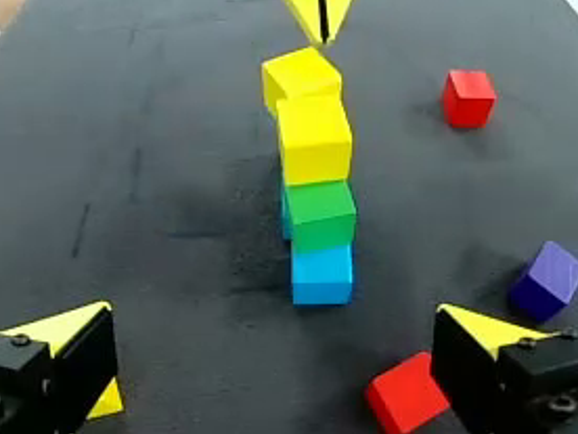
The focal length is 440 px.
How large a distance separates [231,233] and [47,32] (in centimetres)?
33.3

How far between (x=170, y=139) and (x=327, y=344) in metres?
0.181

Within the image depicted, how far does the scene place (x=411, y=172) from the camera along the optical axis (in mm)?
288

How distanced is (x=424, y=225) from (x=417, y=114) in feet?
0.320

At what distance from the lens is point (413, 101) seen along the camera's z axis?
1.066 ft

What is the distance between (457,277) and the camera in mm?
247

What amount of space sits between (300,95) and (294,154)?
33 millimetres

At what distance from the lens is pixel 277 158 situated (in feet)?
0.974

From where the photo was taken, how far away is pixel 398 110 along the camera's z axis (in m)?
0.320

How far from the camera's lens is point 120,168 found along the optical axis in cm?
29.4

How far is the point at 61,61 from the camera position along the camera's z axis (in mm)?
366

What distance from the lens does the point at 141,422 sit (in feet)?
0.675

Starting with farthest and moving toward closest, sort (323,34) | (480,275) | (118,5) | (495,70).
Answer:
(118,5)
(495,70)
(480,275)
(323,34)

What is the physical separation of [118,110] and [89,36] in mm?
130

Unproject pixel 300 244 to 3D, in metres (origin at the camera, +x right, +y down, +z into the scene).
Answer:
(0.006, 0.013, 0.216)

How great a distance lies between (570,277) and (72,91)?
1.306 feet

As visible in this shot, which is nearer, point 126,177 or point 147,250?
point 147,250

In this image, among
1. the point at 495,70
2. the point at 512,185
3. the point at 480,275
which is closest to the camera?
the point at 480,275

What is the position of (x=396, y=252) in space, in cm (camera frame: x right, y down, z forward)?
(6.4, 2.2, 25.8)

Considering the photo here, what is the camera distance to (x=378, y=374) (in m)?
0.220

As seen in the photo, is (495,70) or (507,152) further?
(495,70)

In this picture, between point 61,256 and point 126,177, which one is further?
point 126,177

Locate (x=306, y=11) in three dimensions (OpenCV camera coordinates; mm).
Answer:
(10, -108, 216)
